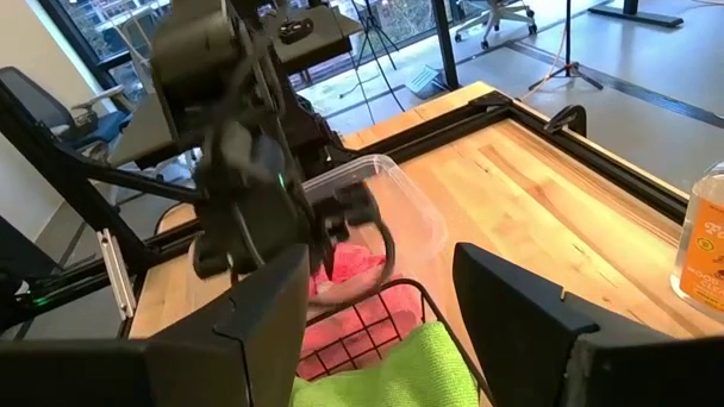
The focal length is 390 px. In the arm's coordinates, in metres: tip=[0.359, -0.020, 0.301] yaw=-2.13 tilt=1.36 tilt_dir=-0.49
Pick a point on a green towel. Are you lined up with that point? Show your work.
Green towel: pixel (420, 376)
Going straight down, the gripper lands: below the image
Error right in the image ≈ -0.020 m
Error up in the image ≈ 0.069 m
Image right, in the arm's axes = (cos(yaw), sin(yaw)) = (cos(-2.13), sin(-2.13)) = (-0.531, -0.848)
Image up, in the arm's axes = (-sin(yaw), cos(yaw)) = (0.848, -0.531)
Move = error right × image right + error up × image up = -0.020 × (-0.531, -0.848) + 0.069 × (0.848, -0.531) = (0.069, -0.020) m
Target = tip + move = (0.359, -0.020) + (0.069, -0.020) = (0.428, -0.040) m
Distance to move = √(0.069² + (-0.020)²) = 0.072 m
Lined up (within 0.02 m)? 0.072 ≥ 0.02, so no
